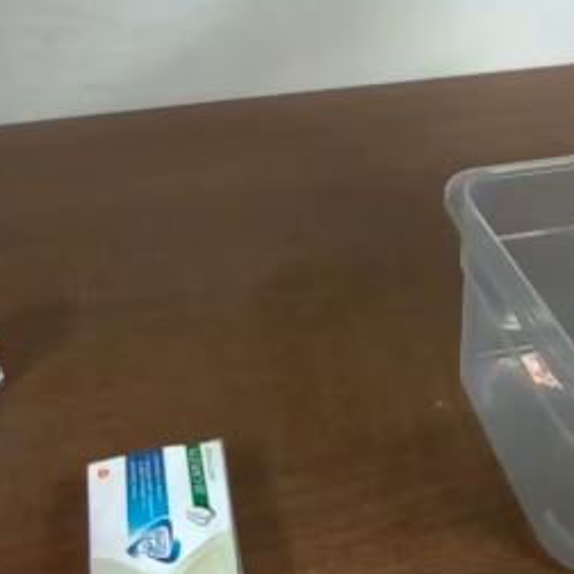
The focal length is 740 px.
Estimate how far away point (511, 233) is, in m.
0.310
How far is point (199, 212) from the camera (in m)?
0.470
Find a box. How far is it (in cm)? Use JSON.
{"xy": [165, 531], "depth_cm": 24.5}
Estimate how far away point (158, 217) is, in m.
0.469
